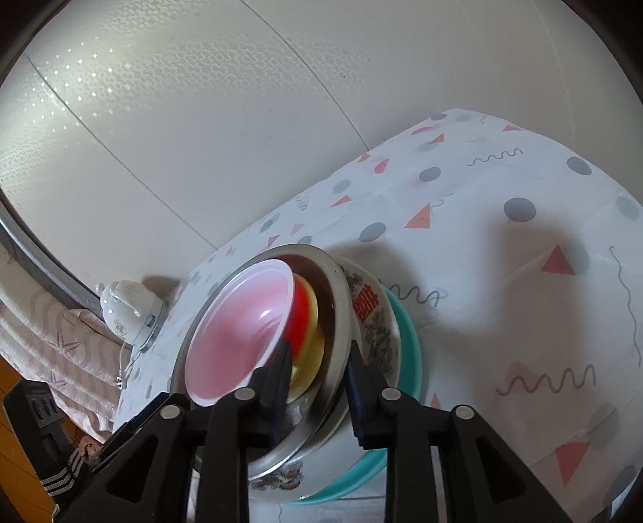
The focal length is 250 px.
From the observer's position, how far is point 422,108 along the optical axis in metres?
0.353

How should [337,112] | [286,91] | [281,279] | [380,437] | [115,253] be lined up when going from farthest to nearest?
[115,253] → [337,112] → [286,91] → [281,279] → [380,437]

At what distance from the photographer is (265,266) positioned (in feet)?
0.586

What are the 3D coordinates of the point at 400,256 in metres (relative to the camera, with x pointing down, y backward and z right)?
(-0.021, -0.203, 0.072)

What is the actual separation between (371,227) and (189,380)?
0.715 ft

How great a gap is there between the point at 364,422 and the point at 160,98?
0.529m

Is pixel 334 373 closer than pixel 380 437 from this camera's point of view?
No

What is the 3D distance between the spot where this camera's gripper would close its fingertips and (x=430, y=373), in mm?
72

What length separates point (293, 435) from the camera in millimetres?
93

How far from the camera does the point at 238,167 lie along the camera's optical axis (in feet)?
1.361

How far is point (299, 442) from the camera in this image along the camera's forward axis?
0.091 meters

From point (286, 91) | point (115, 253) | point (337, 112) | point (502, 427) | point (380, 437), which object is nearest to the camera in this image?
point (380, 437)

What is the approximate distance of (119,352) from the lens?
61.1cm

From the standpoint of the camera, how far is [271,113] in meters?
0.354

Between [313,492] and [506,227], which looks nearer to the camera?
[313,492]

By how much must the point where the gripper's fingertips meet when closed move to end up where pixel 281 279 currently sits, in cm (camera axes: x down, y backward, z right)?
(-3.7, -3.9, -2.5)

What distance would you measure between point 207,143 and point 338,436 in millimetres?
474

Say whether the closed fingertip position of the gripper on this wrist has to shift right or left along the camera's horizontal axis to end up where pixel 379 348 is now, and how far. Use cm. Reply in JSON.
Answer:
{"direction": "right", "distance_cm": 3.4}

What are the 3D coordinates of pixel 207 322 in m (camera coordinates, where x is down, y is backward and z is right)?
(0.035, -0.190, -0.090)

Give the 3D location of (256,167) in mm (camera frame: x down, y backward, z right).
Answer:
(-211, -419, -111)

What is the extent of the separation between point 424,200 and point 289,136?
0.288 m

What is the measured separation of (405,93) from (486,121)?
0.183 meters

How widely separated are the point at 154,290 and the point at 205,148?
1.388ft

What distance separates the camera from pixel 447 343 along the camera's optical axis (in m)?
0.137

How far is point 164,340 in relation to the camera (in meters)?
0.424

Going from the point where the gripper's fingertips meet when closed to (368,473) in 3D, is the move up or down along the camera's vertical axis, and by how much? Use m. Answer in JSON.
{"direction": "down", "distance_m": 0.074}

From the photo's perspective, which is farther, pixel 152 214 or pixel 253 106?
pixel 152 214
